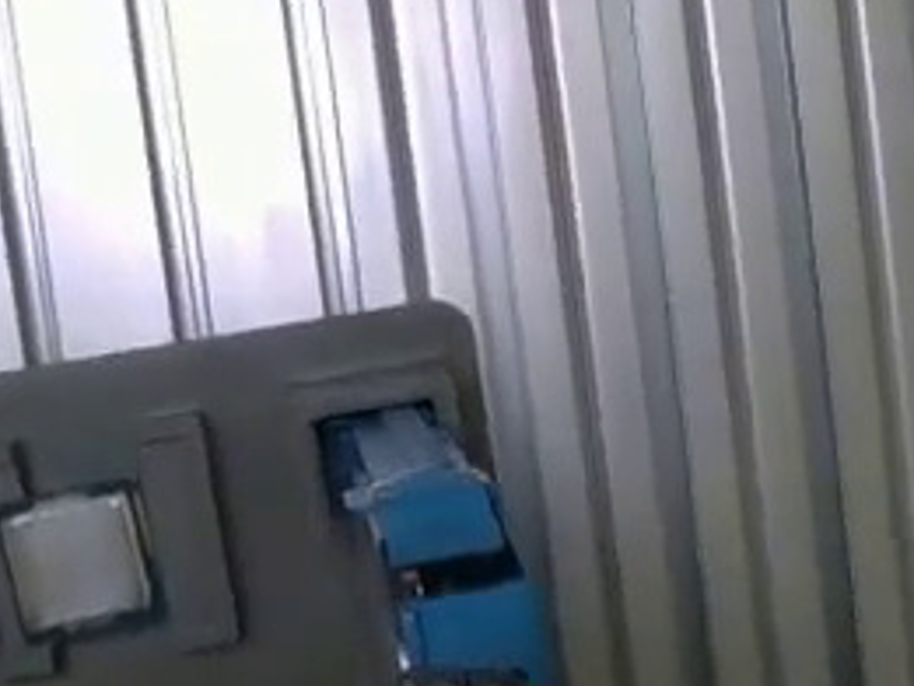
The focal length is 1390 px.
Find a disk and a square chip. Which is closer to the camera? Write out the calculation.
Disk: pixel (449, 544), depth ~ 19.8 cm
Square chip: pixel (75, 565), depth ~ 34.0 cm
Comparison: 19.8 < 34.0
Closer to the camera: disk
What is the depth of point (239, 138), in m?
0.353
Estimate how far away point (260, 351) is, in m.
0.350
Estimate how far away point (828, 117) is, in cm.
35.6
